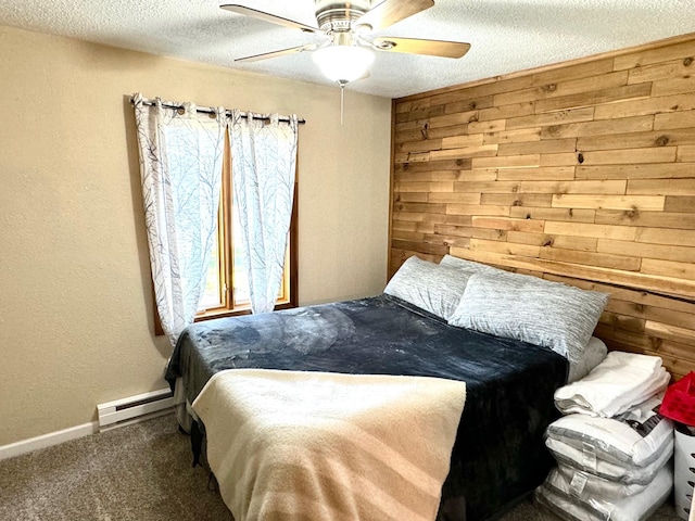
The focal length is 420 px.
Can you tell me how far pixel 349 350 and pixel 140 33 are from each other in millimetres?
1949

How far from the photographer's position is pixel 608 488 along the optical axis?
179 cm

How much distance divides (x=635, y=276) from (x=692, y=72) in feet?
3.42

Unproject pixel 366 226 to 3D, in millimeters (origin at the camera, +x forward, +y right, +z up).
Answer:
(3633, 164, 295)

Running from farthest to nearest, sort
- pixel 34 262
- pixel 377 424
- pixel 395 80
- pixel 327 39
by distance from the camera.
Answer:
pixel 395 80 → pixel 34 262 → pixel 327 39 → pixel 377 424

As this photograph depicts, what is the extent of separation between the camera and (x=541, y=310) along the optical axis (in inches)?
89.3

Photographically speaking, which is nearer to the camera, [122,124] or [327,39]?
[327,39]

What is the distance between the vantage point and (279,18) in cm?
153

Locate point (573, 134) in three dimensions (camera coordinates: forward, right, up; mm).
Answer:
(2518, 1351, 755)

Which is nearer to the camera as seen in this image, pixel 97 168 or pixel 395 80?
pixel 97 168

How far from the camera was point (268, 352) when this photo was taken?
6.84 feet

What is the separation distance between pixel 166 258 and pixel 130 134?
76cm

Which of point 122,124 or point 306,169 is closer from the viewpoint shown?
point 122,124

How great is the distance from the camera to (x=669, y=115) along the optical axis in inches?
84.7

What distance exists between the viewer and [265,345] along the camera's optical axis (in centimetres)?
216

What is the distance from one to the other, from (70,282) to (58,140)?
2.57 feet

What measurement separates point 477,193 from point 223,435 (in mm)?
2336

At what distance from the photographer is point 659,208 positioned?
2207 millimetres

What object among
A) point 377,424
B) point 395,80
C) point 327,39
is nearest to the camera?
point 377,424

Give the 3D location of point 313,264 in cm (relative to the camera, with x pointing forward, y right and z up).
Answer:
(335, -27, -3)

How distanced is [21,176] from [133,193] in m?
0.53

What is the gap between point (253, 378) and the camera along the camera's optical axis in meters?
1.80

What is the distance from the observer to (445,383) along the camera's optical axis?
5.86 feet
